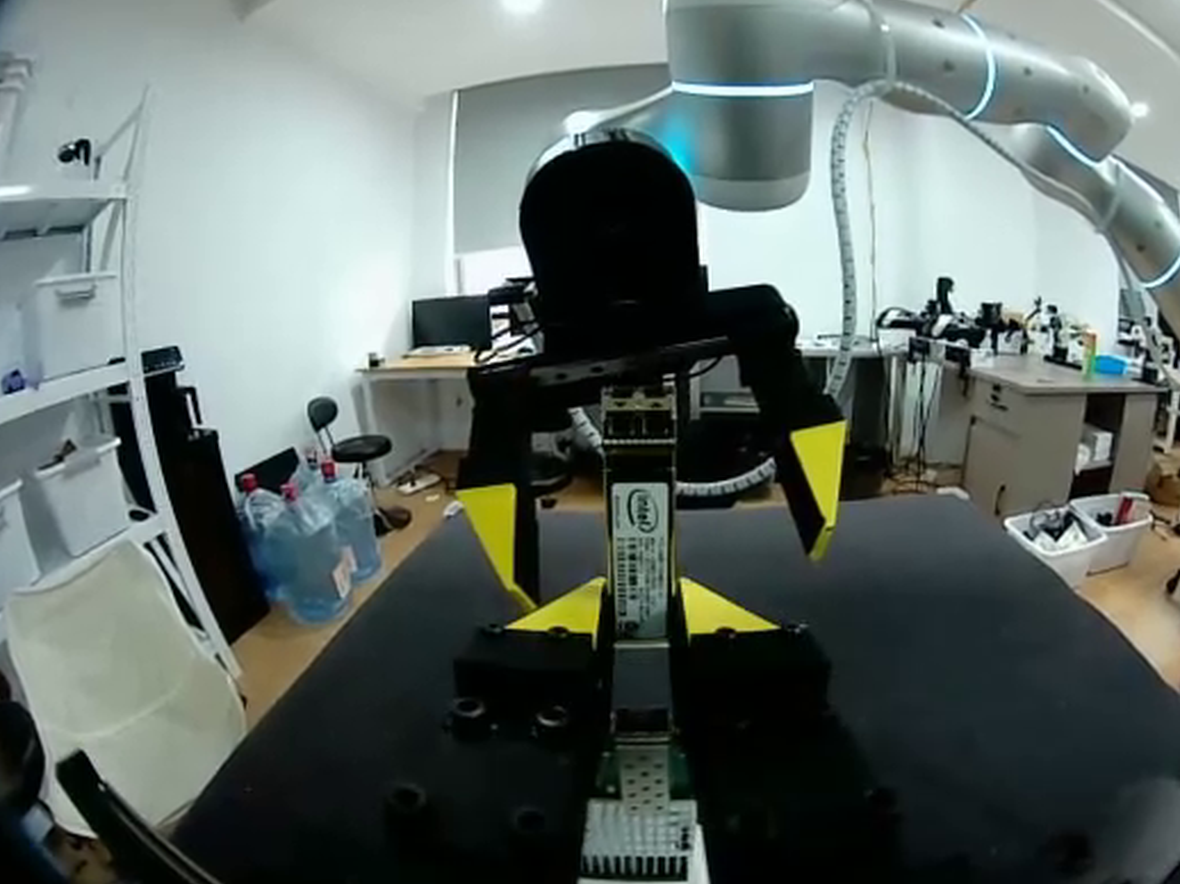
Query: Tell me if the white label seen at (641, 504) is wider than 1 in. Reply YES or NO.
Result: NO
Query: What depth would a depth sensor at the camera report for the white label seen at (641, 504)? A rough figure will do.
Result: around 5 in
